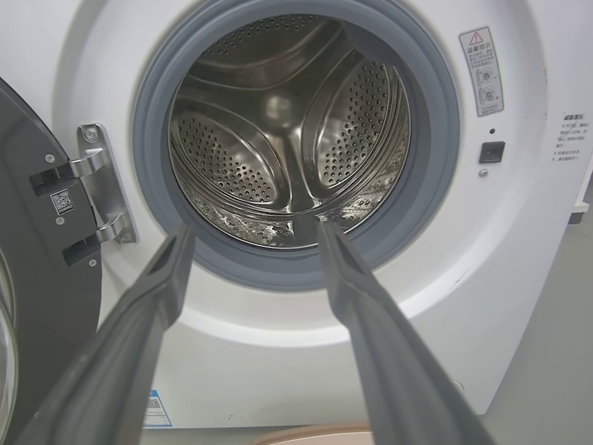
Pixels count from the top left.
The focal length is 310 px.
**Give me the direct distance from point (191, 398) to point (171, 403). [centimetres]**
3.9

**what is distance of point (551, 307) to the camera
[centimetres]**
80.4

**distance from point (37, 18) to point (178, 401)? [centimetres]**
53.9

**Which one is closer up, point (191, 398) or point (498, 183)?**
point (498, 183)

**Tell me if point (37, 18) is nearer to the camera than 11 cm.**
no

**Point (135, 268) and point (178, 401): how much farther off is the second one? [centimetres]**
11.8

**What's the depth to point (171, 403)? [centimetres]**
50.4

